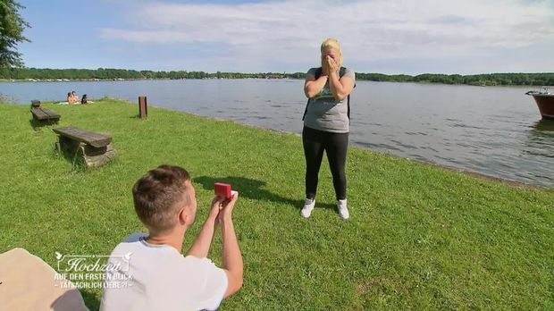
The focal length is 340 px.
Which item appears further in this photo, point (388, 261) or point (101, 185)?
point (101, 185)

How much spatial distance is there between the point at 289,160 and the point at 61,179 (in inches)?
173

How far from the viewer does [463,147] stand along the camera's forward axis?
15.0 m

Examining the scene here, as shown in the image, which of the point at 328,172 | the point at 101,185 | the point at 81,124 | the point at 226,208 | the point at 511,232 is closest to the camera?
the point at 226,208

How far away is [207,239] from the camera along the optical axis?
207 cm

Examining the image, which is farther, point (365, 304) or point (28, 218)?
point (28, 218)

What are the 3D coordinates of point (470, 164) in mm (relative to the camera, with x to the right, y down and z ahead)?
(6947, 337, 12305)

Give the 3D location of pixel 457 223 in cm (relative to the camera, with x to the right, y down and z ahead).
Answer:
(249, 94, 473)

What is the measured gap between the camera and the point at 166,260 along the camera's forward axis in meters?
1.54

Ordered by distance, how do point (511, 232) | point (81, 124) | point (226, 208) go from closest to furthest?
point (226, 208)
point (511, 232)
point (81, 124)

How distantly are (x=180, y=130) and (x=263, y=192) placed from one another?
5.96 m

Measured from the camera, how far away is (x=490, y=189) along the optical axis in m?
6.10

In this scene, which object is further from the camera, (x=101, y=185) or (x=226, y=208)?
(x=101, y=185)

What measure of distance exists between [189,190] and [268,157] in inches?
241

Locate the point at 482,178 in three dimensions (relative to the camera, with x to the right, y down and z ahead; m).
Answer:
(4.28, 0.47, 7.13)

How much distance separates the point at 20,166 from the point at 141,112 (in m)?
6.90

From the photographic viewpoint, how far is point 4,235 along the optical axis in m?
4.09

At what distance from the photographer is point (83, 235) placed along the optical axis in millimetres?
4141

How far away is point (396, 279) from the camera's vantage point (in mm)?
3479

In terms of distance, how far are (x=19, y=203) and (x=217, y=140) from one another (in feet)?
16.6

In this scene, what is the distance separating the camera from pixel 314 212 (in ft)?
16.2

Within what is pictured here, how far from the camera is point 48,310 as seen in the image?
2.10m

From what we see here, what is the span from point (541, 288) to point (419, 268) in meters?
1.14
